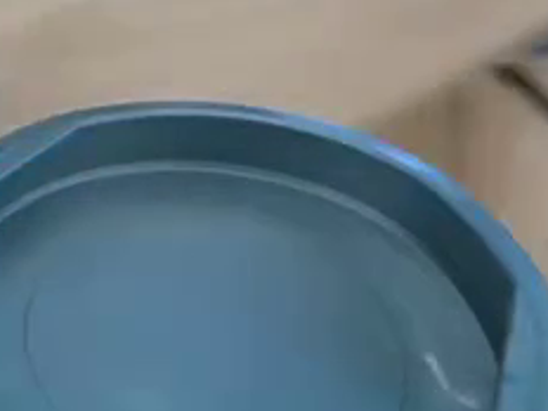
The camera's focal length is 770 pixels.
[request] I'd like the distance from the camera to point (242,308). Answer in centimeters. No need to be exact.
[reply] The z-distance from the camera to point (242,308) is 9 cm.
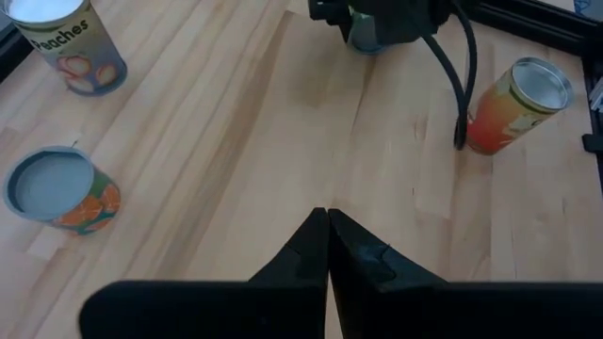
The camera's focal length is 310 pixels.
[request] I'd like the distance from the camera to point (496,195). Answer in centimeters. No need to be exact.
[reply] The z-distance from the camera to point (496,195) is 37 cm.
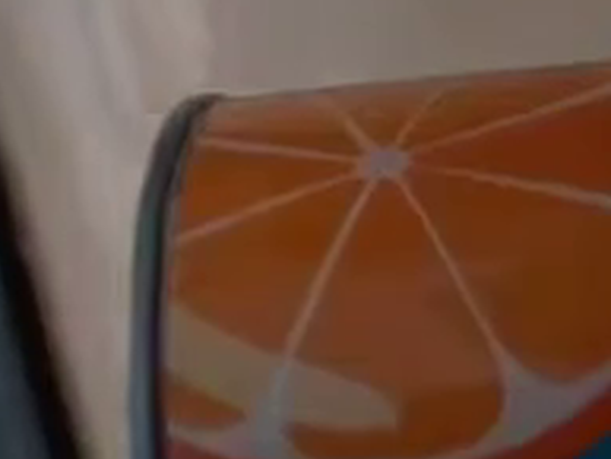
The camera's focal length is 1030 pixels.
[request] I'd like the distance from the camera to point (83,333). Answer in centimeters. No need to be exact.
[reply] The z-distance from the camera to point (83,333) is 58 cm.
